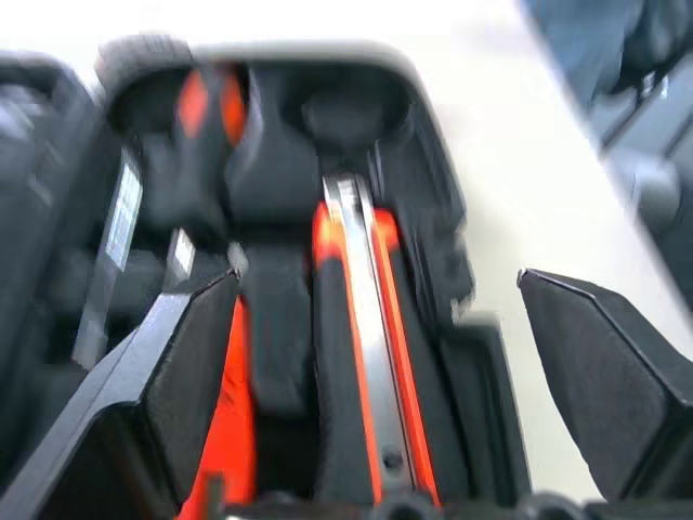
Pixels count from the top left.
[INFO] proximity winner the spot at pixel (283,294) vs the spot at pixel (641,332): The spot at pixel (641,332)
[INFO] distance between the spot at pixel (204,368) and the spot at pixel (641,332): 7.5 cm
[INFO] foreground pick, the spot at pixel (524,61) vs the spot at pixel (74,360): The spot at pixel (74,360)
